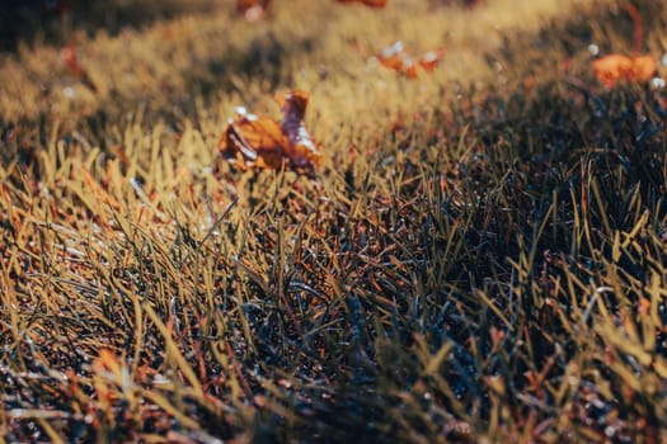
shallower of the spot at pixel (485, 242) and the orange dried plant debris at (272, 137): the spot at pixel (485, 242)
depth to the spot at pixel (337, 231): 541 mm
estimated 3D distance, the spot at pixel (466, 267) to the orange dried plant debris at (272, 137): 188 mm
